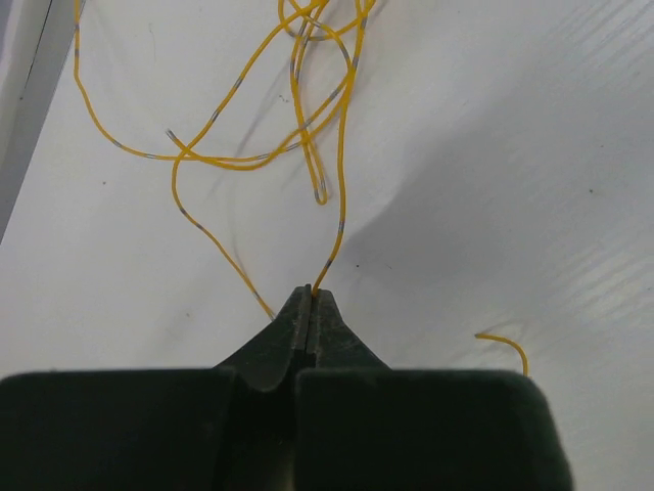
<question>Identify the one closer to the camera: point (167, 166) or point (576, 349).</question>
<answer>Point (576, 349).</answer>
<question>I'd like the distance from the camera to point (455, 298).</question>
<answer>15.4 cm.</answer>
<question>Say the depth of point (571, 236).</question>
<answer>13.2 cm.</answer>
